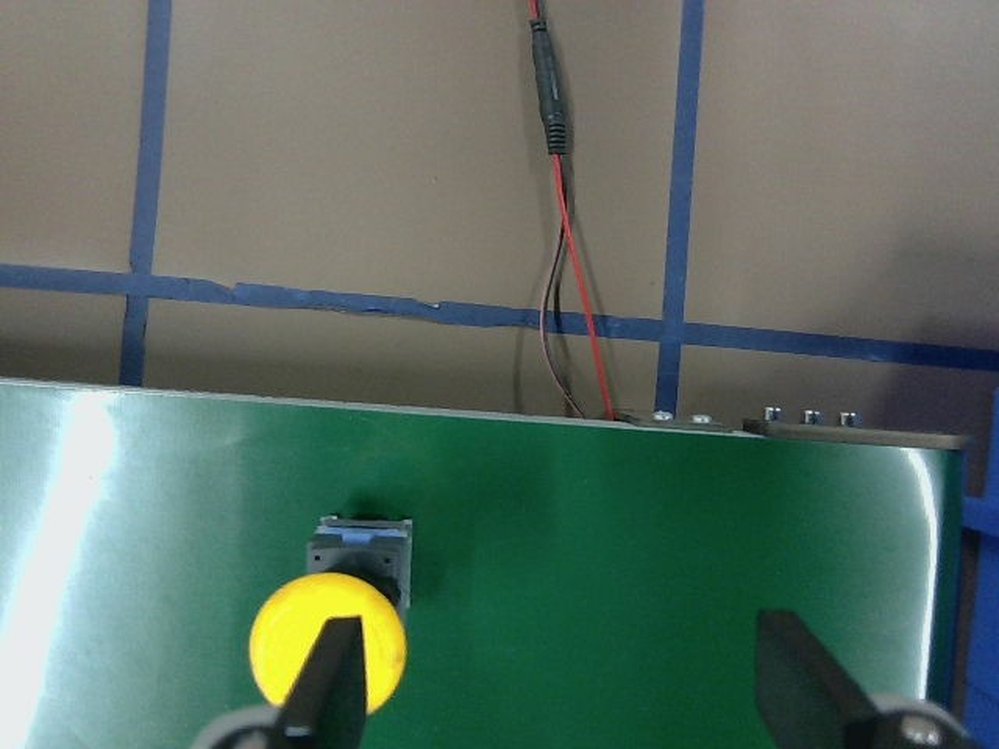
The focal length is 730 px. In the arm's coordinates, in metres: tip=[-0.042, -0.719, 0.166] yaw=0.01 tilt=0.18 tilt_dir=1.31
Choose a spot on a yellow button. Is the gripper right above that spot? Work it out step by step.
Yellow button: pixel (289, 623)
Where the gripper would land: (524, 554)
Gap right in the picture ≈ -0.069 m
Gap up in the picture ≈ -0.008 m
Picture right, in the arm's axes = (cos(yaw), sin(yaw)) = (cos(0.01), sin(0.01)) = (1.000, 0.010)
Picture up, in the arm's axes = (-sin(yaw), cos(yaw)) = (-0.010, 1.000)
Move = gap right * picture right + gap up * picture up = -0.069 * (1.000, 0.010) + (-0.008) * (-0.010, 1.000) = (-0.069, -0.009) m
Goal = tip + move = (-0.042, -0.719) + (-0.069, -0.009) = (-0.111, -0.728) m
Length of the move = sqrt((-0.069)^2 + (-0.009)^2) = 0.070 m
Lined up (within 0.02 m)? 0.070 >= 0.02, so no
